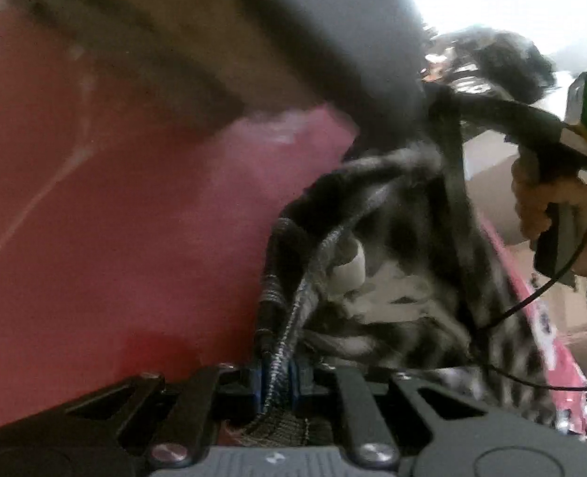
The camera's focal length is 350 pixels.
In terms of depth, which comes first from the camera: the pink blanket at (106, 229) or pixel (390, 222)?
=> The pink blanket at (106, 229)
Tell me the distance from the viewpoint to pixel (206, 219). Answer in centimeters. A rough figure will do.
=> 19 centimeters
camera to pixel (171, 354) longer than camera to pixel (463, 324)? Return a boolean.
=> False
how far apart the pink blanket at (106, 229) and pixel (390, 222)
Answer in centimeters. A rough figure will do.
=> 19 centimeters
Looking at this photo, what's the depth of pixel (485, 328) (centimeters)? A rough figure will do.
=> 29 centimeters
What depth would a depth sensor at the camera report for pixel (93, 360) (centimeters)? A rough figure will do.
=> 13 centimeters
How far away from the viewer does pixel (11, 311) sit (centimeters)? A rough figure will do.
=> 11 centimeters
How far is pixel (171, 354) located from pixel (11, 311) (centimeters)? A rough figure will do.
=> 8 centimeters
